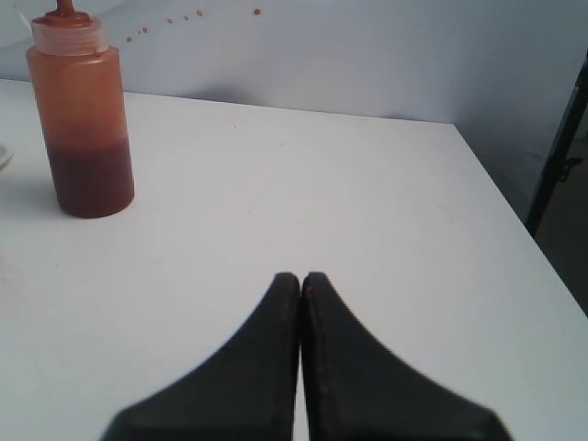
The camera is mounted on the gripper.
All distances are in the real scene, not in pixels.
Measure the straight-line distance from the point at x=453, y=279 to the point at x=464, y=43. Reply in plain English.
The real-world distance between the point at x=453, y=279 and the point at x=464, y=43 is approximately 412 mm.
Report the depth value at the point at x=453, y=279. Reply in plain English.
The picture puts the point at x=453, y=279 at a depth of 409 mm.
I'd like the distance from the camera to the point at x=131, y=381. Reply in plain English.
From the lens, the point at x=131, y=381 is about 291 mm away.
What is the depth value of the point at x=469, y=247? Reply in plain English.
The distance from the camera to the point at x=469, y=247 is 455 mm.
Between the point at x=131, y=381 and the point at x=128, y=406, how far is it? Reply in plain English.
The straight-line distance between the point at x=128, y=406 and the point at x=131, y=381 is 17 mm.
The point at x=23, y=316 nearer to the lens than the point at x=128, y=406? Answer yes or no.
No
